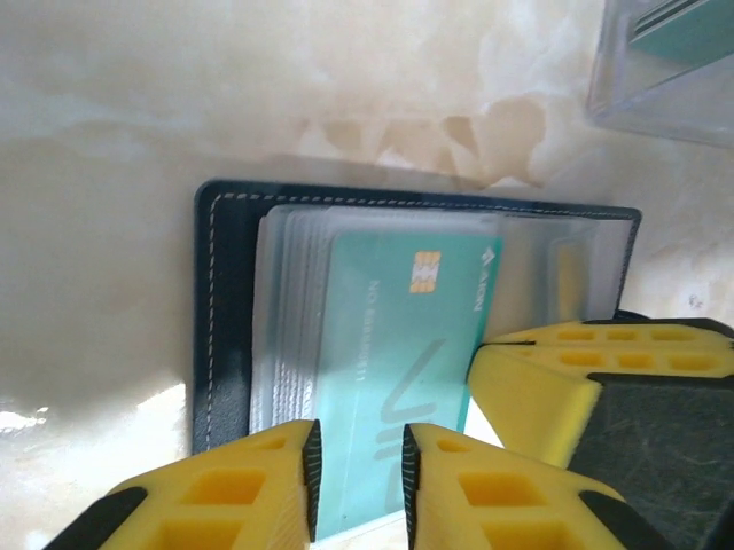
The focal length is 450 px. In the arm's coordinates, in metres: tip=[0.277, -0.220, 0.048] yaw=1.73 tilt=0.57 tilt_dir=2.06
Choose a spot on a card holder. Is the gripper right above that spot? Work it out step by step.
Card holder: at (231, 206)
Going straight down, the gripper lands at: (321, 400)
Error right in the picture ≈ -0.016 m
Error up in the picture ≈ 0.047 m
Picture right, in the arm's axes = (cos(yaw), sin(yaw)) = (cos(1.73), sin(1.73)) = (-0.159, 0.987)
Picture up, in the arm's axes = (-sin(yaw), cos(yaw)) = (-0.987, -0.159)
Move = error right × picture right + error up × picture up = -0.016 × (-0.159, 0.987) + 0.047 × (-0.987, -0.159) = (-0.044, -0.023) m
Goal = tip + move = (0.277, -0.220) + (-0.044, -0.023) = (0.233, -0.243) m
Length of the move = √((-0.044)² + (-0.023)²) = 0.050 m
Lined up (within 0.02 m)? 0.050 ≥ 0.02, so no
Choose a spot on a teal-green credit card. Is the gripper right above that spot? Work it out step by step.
Teal-green credit card: at (408, 295)
Going straight down, the gripper lands at: (321, 400)
Error right in the picture ≈ 0.024 m
Error up in the picture ≈ 0.023 m
Picture right, in the arm's axes = (cos(yaw), sin(yaw)) = (cos(1.73), sin(1.73)) = (-0.159, 0.987)
Picture up, in the arm's axes = (-sin(yaw), cos(yaw)) = (-0.987, -0.159)
Move = error right × picture right + error up × picture up = 0.024 × (-0.159, 0.987) + 0.023 × (-0.987, -0.159) = (-0.027, 0.020) m
Goal = tip + move = (0.277, -0.220) + (-0.027, 0.020) = (0.250, -0.200) m
Length of the move = √((-0.027)² + 0.020²) = 0.034 m
Lined up (within 0.02 m)? 0.034 ≥ 0.02, so no
